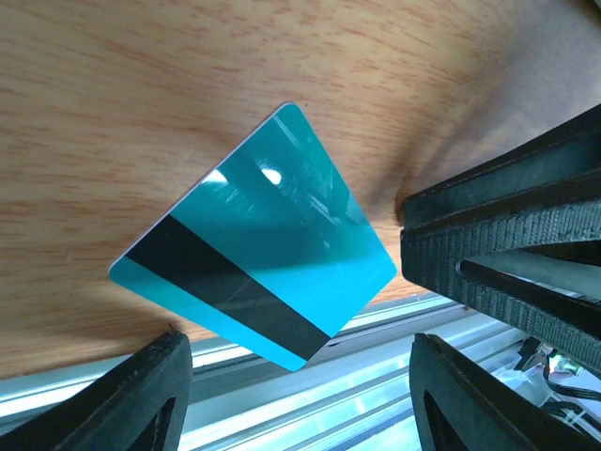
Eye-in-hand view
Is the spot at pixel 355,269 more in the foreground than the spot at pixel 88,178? nope
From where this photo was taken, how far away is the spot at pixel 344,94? ~0.083 m
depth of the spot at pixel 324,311 ~0.125 m
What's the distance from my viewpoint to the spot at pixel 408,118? ~0.098 m
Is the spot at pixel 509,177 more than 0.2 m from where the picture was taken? nope
